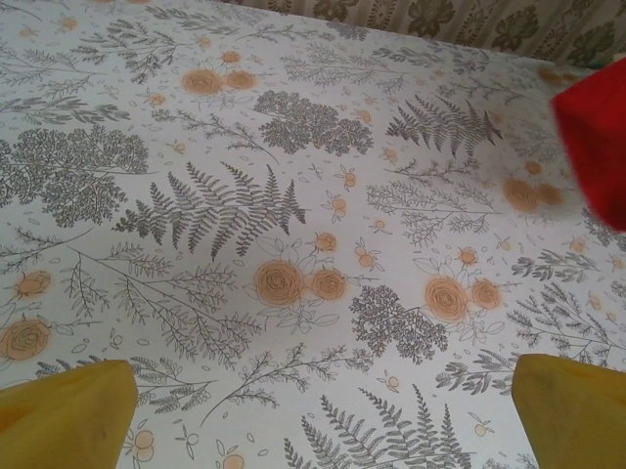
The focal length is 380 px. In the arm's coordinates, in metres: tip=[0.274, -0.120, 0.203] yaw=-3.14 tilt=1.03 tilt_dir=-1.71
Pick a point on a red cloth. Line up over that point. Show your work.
Red cloth: pixel (590, 109)
Going straight down, the gripper lands at: (255, 437)
Gap right in the picture ≈ 0.196 m
Gap up in the picture ≈ 0.187 m
Picture right, in the arm's axes = (cos(yaw), sin(yaw)) = (cos(-3.14), sin(-3.14)) = (-1.000, -0.002)
Picture up, in the arm's axes = (-sin(yaw), cos(yaw)) = (0.002, -1.000)
Move = gap right × picture right + gap up × picture up = 0.196 × (-1.000, -0.002) + 0.187 × (0.002, -1.000) = (-0.196, -0.187) m
New position = tip + move = (0.274, -0.120) + (-0.196, -0.187) = (0.078, -0.307) m
Distance to move = √((-0.196)² + (-0.187)²) = 0.271 m
Lined up before moving (within 0.02 m)? 0.271 ≥ 0.02, so no
